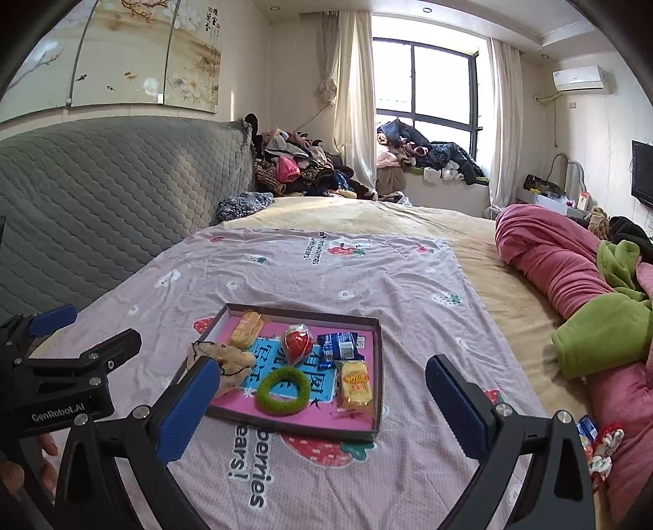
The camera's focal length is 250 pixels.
Give me the depth of the surface at 349,204. (in metres) Just the number.

1.44

Estimate the camera's range to the surface at 216,432. (in metres) Just the number.

0.28

please estimate depth for the surface at 194,95
(in metres) Just the number.

1.08

Taking depth into account, what's the distance between the surface at 194,95 and the surface at 480,175 (metres)? Just the number.

2.99

How far are the surface at 209,89 and the surface at 216,432 from each other (metres)? Just the number.

1.92

the depth at the surface at 258,407 (metres)? Just the number.

0.32

Can you tell me which is farther away, the surface at 209,89 or the surface at 447,116?

surface at 447,116

the depth at the surface at 480,175 (metres)? Just the number.

2.37

